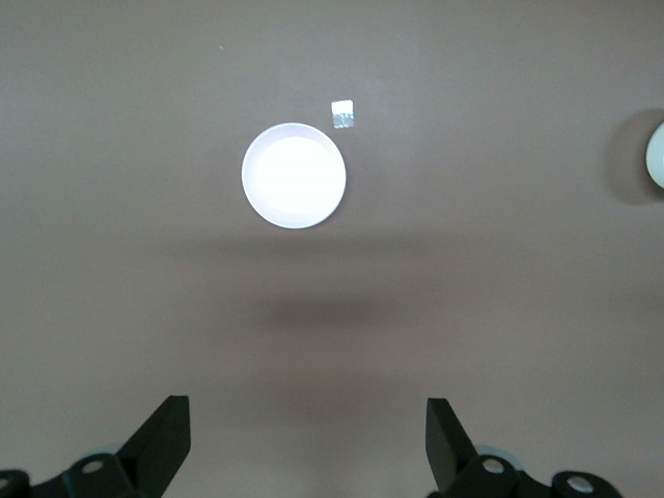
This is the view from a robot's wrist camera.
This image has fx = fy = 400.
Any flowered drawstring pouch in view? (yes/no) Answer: No
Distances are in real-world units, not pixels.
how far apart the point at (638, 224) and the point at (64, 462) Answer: 893 mm
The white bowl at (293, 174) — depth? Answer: 504 mm
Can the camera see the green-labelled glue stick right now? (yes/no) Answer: No
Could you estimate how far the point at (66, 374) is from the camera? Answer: 573 mm
